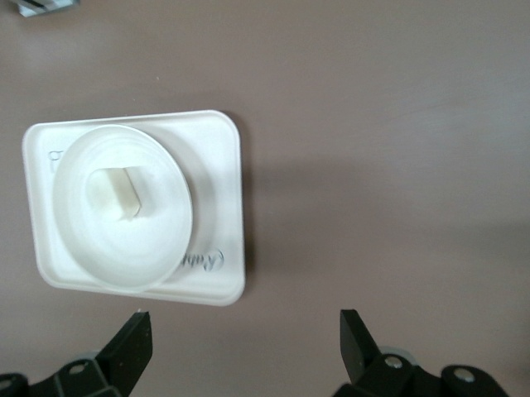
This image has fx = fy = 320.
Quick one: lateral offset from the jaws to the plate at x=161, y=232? Approximately 11.5 centimeters to the left.
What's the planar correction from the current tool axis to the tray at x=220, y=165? It's 3.9 centimeters to the left and 7.5 centimeters up in the gripper's frame.
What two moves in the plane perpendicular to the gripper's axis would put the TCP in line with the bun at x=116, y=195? Aligning the claw with the bun at x=116, y=195 in the gripper frame takes 16.6 centimeters to the left and 3.9 centimeters up.
